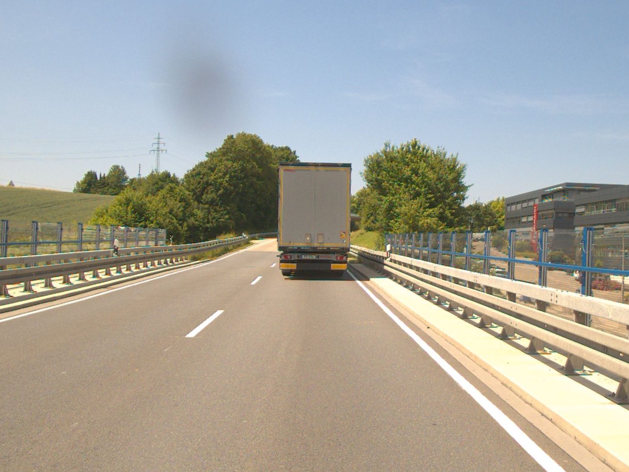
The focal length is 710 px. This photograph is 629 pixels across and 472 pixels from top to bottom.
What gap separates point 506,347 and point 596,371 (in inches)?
68.9

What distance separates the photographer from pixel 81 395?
264 inches

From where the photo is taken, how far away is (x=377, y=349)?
9.61 m

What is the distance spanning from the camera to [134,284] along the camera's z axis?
70.5ft

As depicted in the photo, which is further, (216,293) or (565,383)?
(216,293)

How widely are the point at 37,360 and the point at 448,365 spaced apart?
489 cm

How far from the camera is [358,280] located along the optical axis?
24.4 metres

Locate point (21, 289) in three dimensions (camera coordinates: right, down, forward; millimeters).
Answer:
(-7080, 1220, 17253)

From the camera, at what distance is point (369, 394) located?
6861 millimetres

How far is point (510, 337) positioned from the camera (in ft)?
33.2

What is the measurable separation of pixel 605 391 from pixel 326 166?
18302 millimetres

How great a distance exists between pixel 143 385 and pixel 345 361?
263 cm

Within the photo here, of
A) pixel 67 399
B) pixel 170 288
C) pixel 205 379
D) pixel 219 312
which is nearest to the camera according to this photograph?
pixel 67 399

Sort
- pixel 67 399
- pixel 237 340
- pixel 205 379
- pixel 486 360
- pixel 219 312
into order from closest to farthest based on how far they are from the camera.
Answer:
pixel 67 399
pixel 205 379
pixel 486 360
pixel 237 340
pixel 219 312

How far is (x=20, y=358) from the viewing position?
8.63 metres

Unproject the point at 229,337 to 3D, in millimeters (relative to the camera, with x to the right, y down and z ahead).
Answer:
(-1297, 1470, 10737)

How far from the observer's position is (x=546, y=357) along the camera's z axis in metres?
8.38

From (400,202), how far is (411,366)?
149 feet

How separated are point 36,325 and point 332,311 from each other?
5.70m

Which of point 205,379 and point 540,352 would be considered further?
point 540,352

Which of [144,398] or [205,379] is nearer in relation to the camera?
[144,398]

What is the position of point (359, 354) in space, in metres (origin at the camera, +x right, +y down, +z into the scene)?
(0.59, 1.47, 9.15)

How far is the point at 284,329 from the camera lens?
11.6 meters
